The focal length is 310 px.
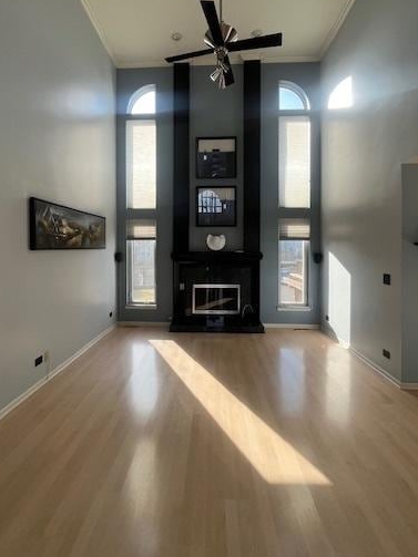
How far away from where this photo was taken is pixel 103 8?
427cm

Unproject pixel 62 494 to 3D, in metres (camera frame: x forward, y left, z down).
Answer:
(1.97, 0.89, 1.29)

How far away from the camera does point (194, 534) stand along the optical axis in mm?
1742

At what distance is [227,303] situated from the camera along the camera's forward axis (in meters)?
6.03

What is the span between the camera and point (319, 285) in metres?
5.97

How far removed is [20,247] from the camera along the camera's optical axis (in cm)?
297

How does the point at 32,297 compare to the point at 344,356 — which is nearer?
the point at 32,297

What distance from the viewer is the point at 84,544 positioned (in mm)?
1659

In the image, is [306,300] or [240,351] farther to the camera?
[306,300]

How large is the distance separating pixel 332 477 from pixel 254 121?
553 cm

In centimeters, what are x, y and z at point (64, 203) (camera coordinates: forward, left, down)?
(384, 184, -97)

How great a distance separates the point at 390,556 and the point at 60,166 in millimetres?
4349

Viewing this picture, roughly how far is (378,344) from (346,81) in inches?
153

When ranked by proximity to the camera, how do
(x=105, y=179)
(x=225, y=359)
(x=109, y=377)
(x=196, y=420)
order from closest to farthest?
1. (x=196, y=420)
2. (x=109, y=377)
3. (x=225, y=359)
4. (x=105, y=179)

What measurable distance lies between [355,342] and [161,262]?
11.6ft

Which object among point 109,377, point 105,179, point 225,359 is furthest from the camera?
point 105,179

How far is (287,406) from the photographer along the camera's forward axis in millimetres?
3102

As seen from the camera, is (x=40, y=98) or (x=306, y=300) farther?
(x=306, y=300)

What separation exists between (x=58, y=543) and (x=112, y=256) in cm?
461

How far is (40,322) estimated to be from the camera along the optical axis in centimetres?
337

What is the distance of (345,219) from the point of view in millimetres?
4826

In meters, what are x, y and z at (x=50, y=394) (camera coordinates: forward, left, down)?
(3.25, 1.63, 1.18)

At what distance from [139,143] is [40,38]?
2.87 metres
